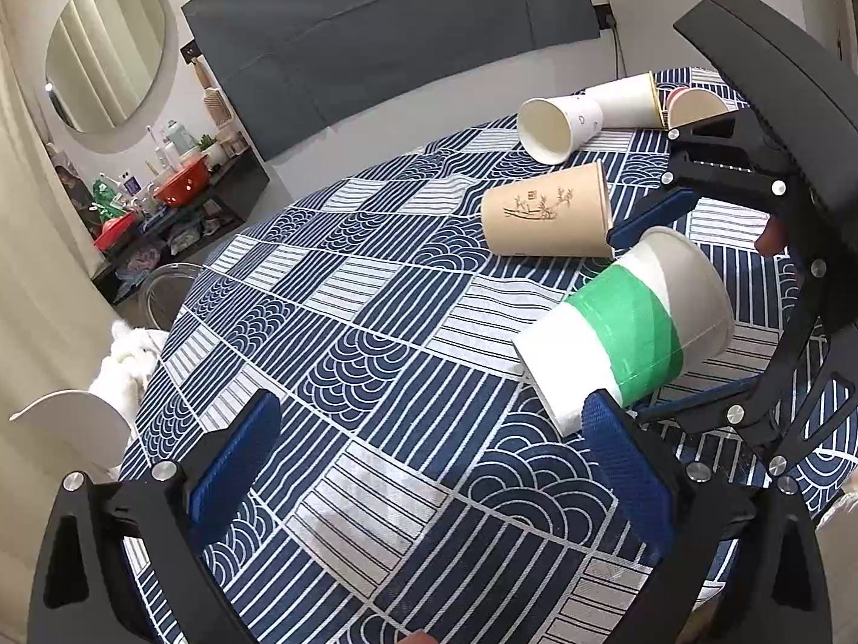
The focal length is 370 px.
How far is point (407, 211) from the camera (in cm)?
39.9
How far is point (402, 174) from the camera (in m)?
0.489
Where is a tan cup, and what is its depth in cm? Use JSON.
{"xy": [557, 214], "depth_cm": 21.8}
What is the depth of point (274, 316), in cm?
33.8
